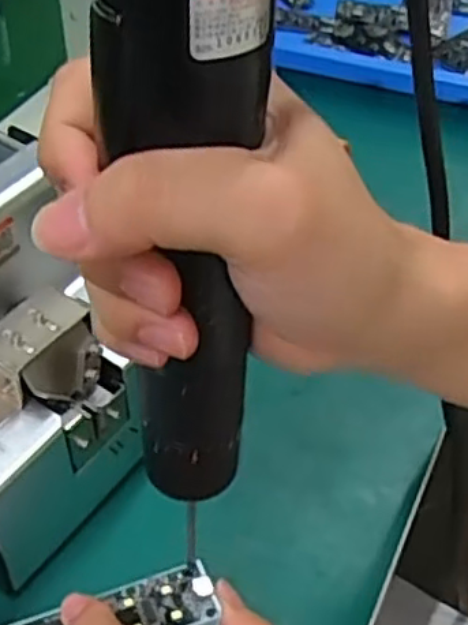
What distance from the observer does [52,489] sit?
0.360m

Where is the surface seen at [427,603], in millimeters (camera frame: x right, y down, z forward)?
(136, 205, 584)

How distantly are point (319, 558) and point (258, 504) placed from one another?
37mm

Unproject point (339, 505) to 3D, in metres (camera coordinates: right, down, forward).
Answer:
(0.050, 0.093, 0.396)

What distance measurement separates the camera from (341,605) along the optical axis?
1.195ft

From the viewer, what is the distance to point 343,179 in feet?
0.651

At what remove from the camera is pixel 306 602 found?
14.32 inches

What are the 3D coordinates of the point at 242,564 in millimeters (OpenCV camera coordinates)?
(3, 114, 370)

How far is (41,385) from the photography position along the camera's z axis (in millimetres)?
329

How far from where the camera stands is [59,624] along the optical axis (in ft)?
1.033

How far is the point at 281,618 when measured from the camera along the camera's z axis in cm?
35.8

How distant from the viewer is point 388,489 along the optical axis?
400 millimetres

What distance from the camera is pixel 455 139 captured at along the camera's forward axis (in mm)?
594
